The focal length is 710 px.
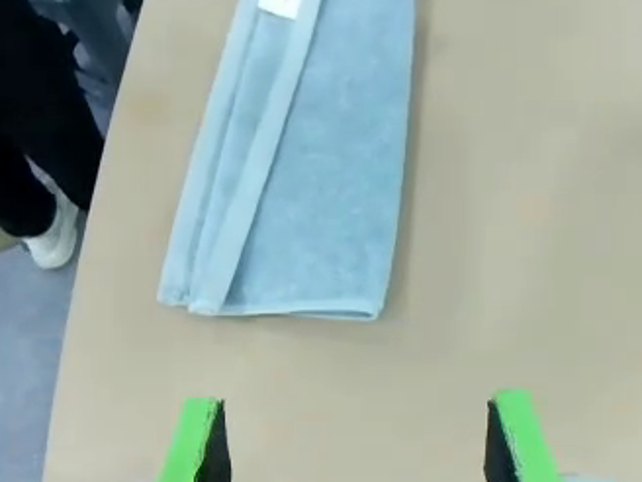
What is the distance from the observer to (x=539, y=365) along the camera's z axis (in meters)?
0.436

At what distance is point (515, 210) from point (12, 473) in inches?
53.56

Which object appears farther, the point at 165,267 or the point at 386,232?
the point at 165,267

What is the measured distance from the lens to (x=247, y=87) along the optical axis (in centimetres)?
55.3

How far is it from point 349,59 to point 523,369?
0.272 meters

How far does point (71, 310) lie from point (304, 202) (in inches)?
7.80

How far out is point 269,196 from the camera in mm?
516

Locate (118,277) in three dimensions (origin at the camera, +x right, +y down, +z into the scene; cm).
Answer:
(-15.4, 2.7, 52.3)

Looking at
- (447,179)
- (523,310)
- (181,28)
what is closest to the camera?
(523,310)

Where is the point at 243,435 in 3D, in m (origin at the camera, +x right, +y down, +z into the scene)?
(-0.052, 0.129, 0.458)

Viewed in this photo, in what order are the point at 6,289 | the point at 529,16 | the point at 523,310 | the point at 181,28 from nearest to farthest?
1. the point at 523,310
2. the point at 529,16
3. the point at 181,28
4. the point at 6,289

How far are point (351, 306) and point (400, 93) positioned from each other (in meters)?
0.169

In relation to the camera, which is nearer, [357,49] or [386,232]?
[386,232]

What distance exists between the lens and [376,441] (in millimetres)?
439

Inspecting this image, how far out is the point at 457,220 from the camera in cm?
48.6

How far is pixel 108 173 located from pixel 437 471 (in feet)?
1.134

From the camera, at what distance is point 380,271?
466mm

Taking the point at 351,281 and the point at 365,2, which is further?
the point at 365,2

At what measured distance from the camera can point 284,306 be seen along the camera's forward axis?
18.79 inches

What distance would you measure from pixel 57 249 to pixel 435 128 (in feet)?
4.082

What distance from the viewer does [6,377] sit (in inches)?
59.55

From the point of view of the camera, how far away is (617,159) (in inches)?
18.86

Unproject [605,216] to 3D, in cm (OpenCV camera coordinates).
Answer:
(19.7, -1.7, 46.5)
